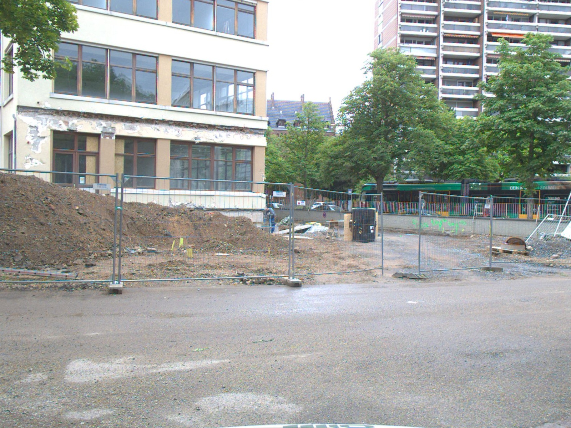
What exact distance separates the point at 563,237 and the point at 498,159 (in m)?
44.7

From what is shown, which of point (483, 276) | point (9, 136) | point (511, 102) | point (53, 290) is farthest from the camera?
point (511, 102)

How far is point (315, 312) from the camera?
8841 mm

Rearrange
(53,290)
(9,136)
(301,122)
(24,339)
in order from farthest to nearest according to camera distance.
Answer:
(301,122) → (9,136) → (53,290) → (24,339)

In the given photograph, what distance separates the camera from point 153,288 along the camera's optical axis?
10840 millimetres

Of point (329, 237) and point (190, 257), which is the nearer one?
point (190, 257)

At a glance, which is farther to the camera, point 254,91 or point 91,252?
point 254,91

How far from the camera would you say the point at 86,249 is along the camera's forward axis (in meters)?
15.1

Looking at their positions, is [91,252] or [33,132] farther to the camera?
[33,132]

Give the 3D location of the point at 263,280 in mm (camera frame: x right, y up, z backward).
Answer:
(-461, -1304, -11938)

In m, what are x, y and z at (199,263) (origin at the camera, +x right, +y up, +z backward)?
(-2.22, -1.20, -14.96)

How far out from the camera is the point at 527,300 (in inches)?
408

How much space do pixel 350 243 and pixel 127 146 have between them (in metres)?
16.8

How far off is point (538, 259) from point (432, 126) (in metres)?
27.0

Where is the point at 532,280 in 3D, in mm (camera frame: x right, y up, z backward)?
(5770, -1483, -13340)

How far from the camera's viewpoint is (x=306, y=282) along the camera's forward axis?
40.2 ft

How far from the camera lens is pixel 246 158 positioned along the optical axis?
35288 millimetres

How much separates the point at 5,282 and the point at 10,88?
20.7m

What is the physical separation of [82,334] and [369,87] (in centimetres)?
3745

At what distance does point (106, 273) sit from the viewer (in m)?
12.2

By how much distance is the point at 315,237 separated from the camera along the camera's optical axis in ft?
89.1

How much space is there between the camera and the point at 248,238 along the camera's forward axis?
20.7 metres

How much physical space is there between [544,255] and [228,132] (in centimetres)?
1875
